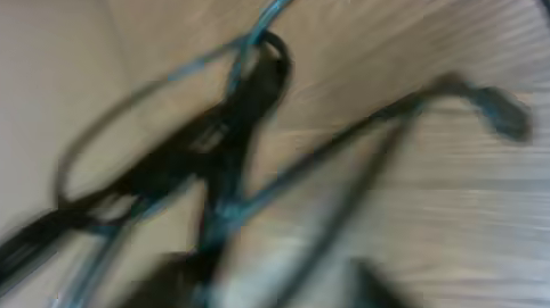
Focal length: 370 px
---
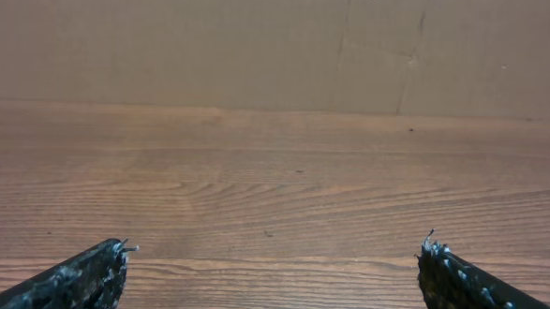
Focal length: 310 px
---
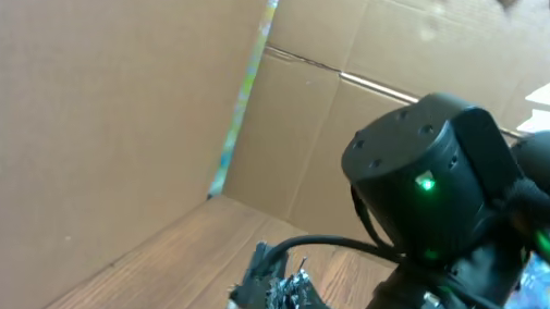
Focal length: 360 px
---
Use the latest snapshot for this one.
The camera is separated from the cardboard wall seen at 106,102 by 20.0 inches.
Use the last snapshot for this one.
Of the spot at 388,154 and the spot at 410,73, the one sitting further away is the spot at 410,73.
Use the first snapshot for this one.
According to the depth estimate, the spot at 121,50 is 32.8 inches from the camera.
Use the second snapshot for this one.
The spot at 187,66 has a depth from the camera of 22.6 inches.
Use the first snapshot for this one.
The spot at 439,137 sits 13.0 inches from the camera.
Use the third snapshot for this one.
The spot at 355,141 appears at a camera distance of 7.6 inches.
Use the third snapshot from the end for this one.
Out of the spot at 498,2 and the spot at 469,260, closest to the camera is the spot at 498,2.
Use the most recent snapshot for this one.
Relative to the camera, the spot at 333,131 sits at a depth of 36.4 inches.
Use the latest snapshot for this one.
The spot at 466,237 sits 6.6 inches from the camera.
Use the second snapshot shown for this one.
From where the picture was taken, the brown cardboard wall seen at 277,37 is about 21.9 inches away.
